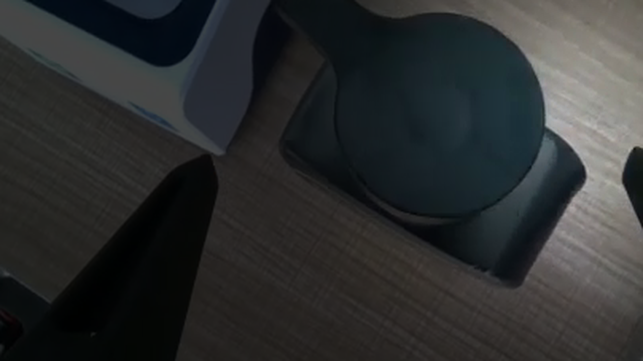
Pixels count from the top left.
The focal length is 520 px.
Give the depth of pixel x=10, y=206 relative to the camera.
about 234 mm
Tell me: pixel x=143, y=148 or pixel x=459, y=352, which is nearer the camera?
pixel x=459, y=352
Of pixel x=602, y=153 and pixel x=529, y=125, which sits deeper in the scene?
pixel x=602, y=153
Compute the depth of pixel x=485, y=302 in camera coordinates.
about 198 mm
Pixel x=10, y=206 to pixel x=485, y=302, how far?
about 200 mm
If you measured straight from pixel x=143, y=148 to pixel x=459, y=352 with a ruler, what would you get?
about 152 mm
